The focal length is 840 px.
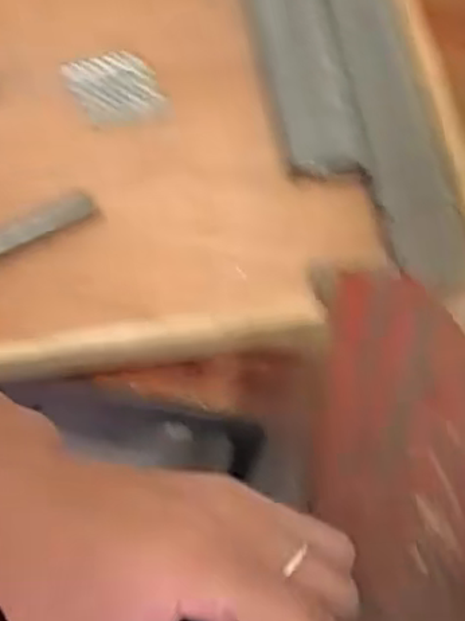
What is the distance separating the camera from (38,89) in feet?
1.968

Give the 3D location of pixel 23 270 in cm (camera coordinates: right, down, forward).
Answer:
(-13.1, -2.5, 53.0)

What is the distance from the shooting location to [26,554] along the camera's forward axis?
23.4 cm

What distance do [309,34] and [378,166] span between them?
0.124m

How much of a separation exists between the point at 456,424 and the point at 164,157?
33.0 cm

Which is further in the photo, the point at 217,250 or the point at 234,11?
the point at 234,11

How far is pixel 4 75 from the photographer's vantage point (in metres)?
0.603

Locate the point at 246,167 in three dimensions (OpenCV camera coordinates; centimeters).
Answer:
(1.0, -9.8, 58.1)

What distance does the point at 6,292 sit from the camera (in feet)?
1.714

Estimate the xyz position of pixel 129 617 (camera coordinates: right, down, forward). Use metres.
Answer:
(-0.028, 0.082, 0.223)

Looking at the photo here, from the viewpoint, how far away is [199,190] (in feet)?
1.872

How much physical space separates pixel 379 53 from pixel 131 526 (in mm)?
449

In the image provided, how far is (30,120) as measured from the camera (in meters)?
0.586

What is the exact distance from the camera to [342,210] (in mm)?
569

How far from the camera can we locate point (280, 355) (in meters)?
0.566

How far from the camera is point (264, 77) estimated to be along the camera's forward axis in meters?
0.611

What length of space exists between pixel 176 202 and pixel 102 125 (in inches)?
3.14

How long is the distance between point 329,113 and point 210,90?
0.287 ft

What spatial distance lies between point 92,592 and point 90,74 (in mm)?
449
